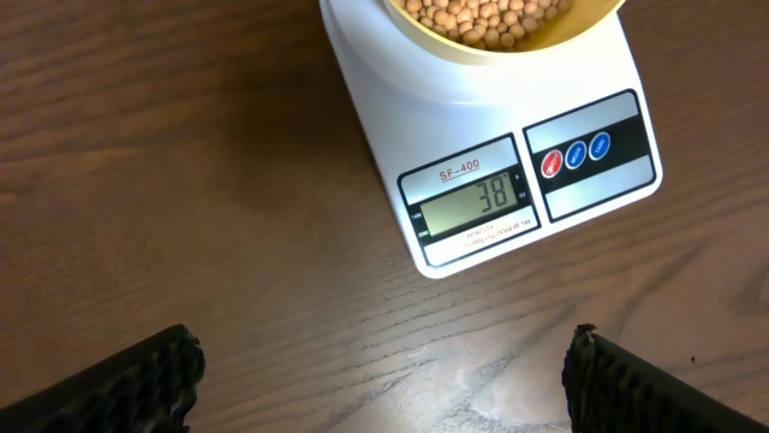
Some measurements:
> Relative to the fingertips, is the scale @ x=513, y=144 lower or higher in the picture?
higher
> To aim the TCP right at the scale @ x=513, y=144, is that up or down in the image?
up
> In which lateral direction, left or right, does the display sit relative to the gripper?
right
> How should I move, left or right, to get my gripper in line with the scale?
right
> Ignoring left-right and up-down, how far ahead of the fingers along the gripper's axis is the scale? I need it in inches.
5.3 in
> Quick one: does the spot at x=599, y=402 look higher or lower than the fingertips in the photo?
lower
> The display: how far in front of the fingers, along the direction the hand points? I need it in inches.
4.9 in
